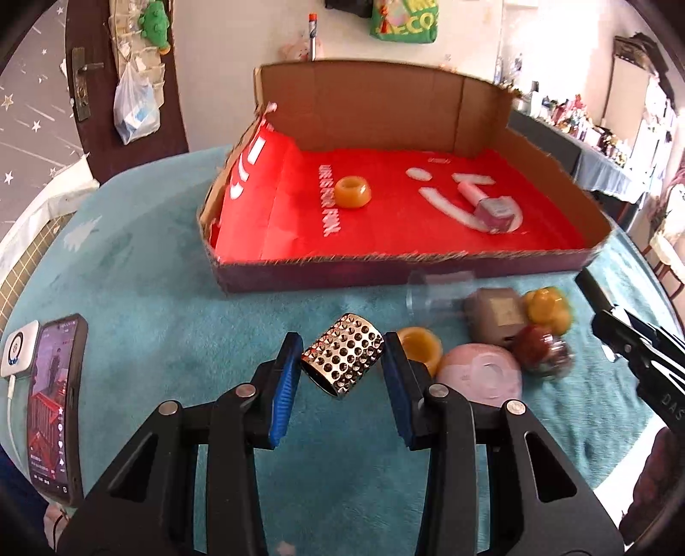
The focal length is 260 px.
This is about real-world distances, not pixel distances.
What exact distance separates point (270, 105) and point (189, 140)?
1293 millimetres

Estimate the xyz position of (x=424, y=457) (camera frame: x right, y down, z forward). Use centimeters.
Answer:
(4.4, 9.6, 10.9)

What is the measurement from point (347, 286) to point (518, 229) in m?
0.210

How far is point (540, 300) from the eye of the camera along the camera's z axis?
141mm

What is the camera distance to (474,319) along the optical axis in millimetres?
156

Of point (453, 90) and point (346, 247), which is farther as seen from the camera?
point (453, 90)

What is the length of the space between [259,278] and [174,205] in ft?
0.652

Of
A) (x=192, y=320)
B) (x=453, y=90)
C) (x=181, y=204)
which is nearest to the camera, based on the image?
(x=192, y=320)

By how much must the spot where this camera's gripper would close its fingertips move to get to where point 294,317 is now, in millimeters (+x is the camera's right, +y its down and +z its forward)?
(-30, -6, 38)

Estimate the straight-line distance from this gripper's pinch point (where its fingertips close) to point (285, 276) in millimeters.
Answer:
56

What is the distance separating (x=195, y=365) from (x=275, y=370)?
0.283 ft

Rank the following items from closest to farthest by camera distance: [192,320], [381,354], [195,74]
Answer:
[381,354], [192,320], [195,74]

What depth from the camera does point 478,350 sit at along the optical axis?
0.423 ft

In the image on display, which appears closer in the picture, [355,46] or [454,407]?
[454,407]

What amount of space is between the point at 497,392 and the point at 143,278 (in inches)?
10.75

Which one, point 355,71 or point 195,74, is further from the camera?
point 195,74

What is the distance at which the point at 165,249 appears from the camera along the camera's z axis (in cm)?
21.1

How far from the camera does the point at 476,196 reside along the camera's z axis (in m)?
0.254

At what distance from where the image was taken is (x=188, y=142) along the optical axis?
3.858 feet

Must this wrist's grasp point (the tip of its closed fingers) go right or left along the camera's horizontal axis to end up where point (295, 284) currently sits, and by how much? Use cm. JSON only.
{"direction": "left", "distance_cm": 2.9}

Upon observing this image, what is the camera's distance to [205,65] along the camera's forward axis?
0.879 m

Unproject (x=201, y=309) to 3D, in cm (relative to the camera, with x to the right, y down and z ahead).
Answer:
(-9.8, 2.6, 16.8)

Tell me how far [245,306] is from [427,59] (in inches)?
58.81

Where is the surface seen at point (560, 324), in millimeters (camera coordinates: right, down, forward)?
(148, 35, 130)

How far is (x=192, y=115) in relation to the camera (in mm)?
1066

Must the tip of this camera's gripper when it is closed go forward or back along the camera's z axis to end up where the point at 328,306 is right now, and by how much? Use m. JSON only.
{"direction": "forward", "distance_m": 0.045}

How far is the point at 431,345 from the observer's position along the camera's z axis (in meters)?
0.140
